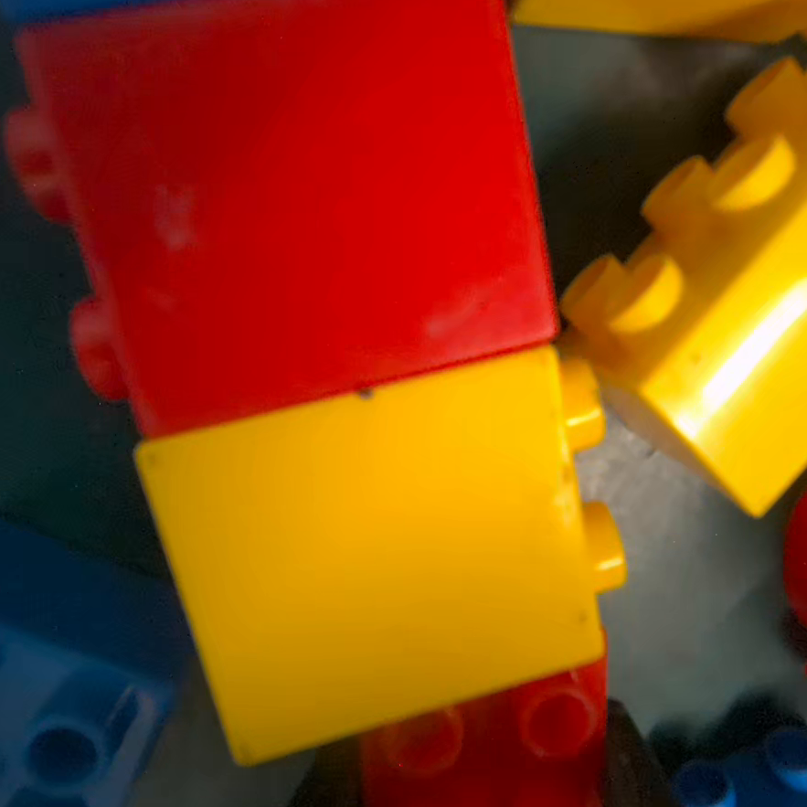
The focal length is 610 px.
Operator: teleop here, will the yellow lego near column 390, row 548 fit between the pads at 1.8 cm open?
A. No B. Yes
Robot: A. No
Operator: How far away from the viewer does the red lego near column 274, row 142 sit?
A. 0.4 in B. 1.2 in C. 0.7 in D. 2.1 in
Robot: D. 2.1 in
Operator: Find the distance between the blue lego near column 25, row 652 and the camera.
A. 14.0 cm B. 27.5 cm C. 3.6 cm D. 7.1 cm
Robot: D. 7.1 cm
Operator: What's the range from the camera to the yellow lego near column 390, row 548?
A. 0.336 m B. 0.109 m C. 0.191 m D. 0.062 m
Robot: D. 0.062 m
